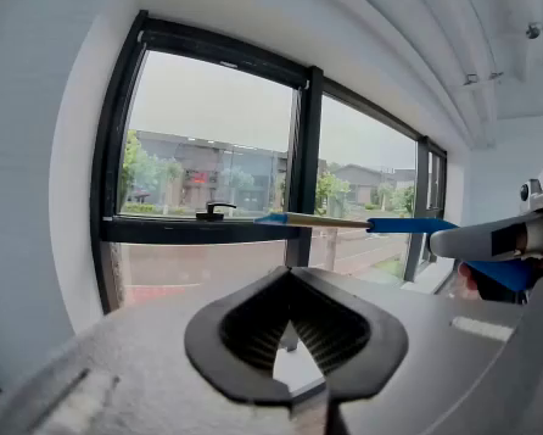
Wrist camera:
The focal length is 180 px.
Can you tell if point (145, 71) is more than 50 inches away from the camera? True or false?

false

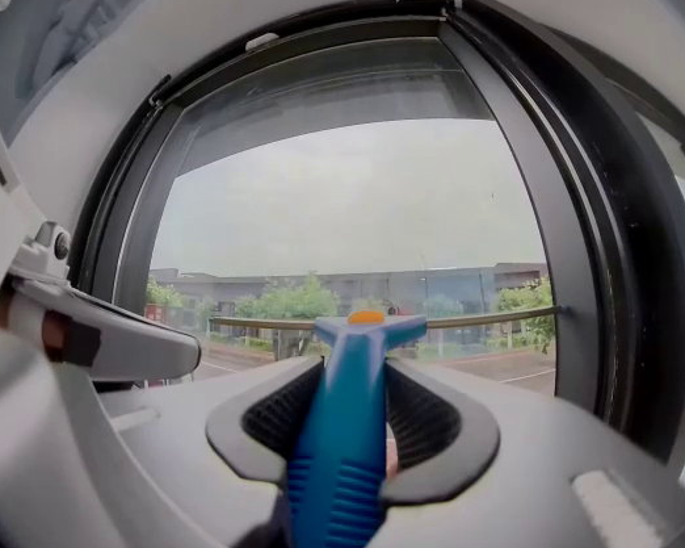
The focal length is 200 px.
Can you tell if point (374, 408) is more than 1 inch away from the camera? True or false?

true

